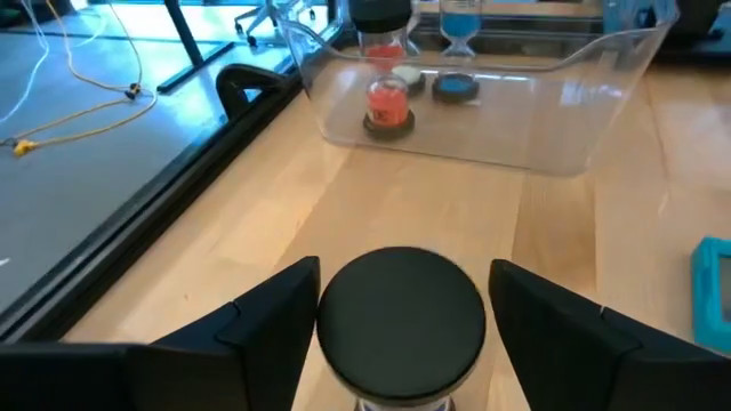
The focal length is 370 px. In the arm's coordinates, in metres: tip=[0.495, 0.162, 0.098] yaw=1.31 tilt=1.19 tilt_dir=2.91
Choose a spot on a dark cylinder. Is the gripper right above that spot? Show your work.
Dark cylinder: pixel (400, 311)
Going straight down, the gripper lands at: (403, 273)
Offset right in the image ≈ -0.002 m
Offset up in the image ≈ -0.013 m
Image right, in the arm's axes = (cos(yaw), sin(yaw)) = (cos(1.31), sin(1.31)) = (0.258, 0.966)
Image up, in the arm's axes = (-sin(yaw), cos(yaw)) = (-0.966, 0.258)
Move = offset right × image right + offset up × image up = -0.002 × (0.258, 0.966) + (-0.013) × (-0.966, 0.258) = (0.012, -0.005) m
Goal = tip + move = (0.495, 0.162) + (0.012, -0.005) = (0.507, 0.157) m
Length of the move = √(0.012² + (-0.005)²) = 0.013 m
Lined up (within 0.02 m)? 0.013 < 0.02, so yes
